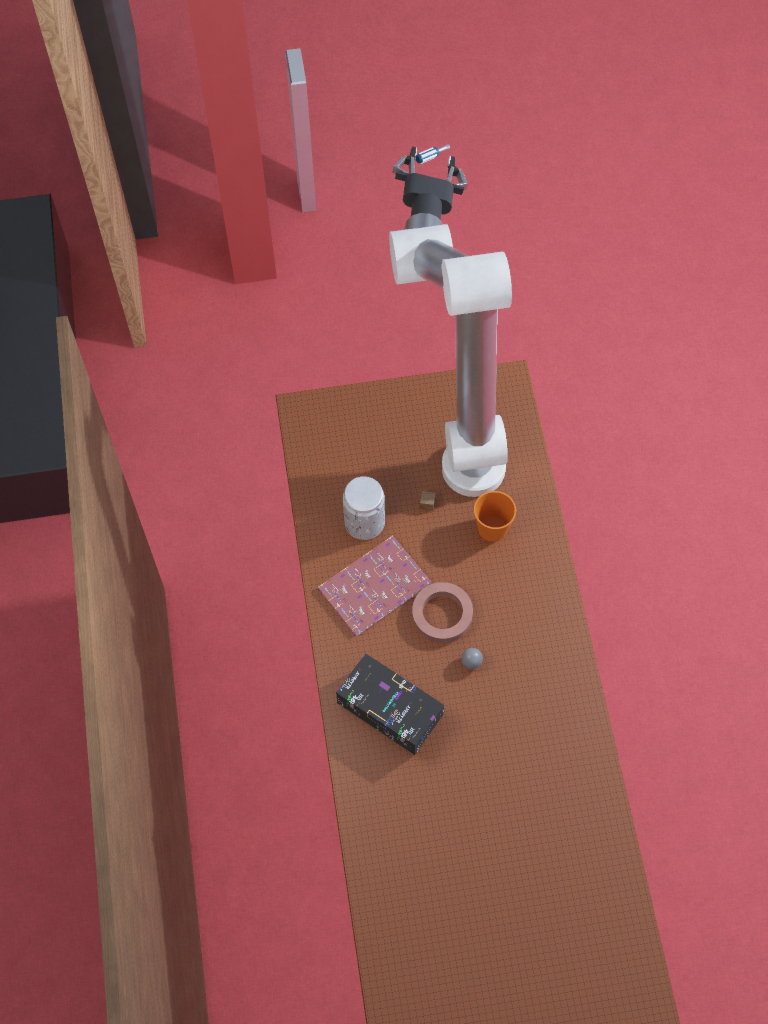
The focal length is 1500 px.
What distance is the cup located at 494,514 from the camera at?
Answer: That's 9.6 feet.
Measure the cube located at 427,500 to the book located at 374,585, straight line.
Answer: Looks like 0.7 feet.
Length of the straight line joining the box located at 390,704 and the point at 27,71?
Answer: Around 9.1 feet.
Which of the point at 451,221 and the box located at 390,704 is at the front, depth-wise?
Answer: I'd say the box located at 390,704.
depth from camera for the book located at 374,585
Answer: Looks like 9.4 feet.
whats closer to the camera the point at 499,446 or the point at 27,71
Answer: The closer one is the point at 499,446.
